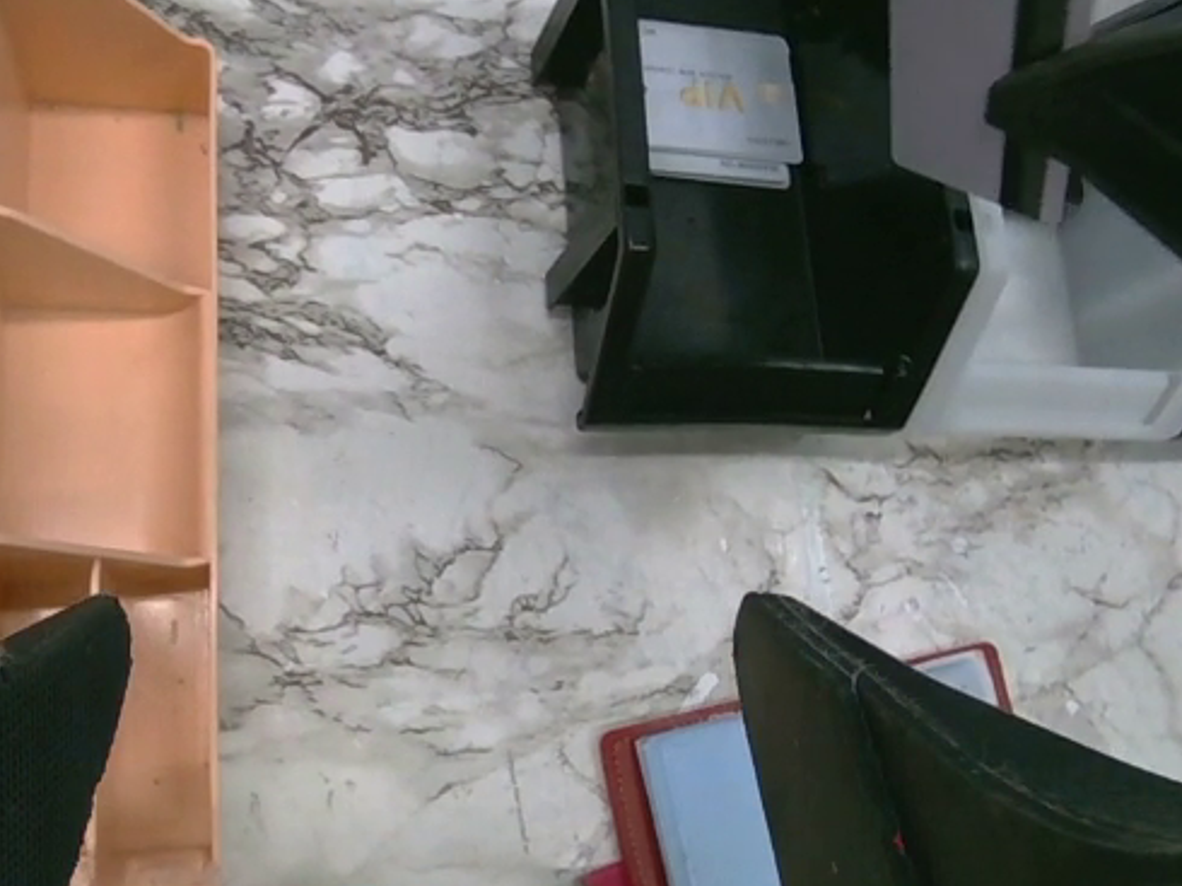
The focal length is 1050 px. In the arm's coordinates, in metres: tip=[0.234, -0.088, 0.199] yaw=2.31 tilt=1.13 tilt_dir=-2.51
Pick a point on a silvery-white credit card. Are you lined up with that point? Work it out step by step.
Silvery-white credit card: at (717, 73)
Spot straight below the gripper: (317, 685)
Error right in the image ≈ 0.146 m
Error up in the image ≈ 0.234 m
Image right, in the arm's axes = (cos(yaw), sin(yaw)) = (cos(2.31), sin(2.31)) = (-0.674, 0.739)
Image up, in the arm's axes = (-sin(yaw), cos(yaw)) = (-0.739, -0.674)
Move = error right × image right + error up × image up = 0.146 × (-0.674, 0.739) + 0.234 × (-0.739, -0.674) = (-0.271, -0.050) m
Goal = tip + move = (0.234, -0.088) + (-0.271, -0.050) = (-0.037, -0.138) m
Distance to move = √((-0.271)² + (-0.050)²) = 0.276 m
Lined up (within 0.02 m)? 0.276 ≥ 0.02, so no
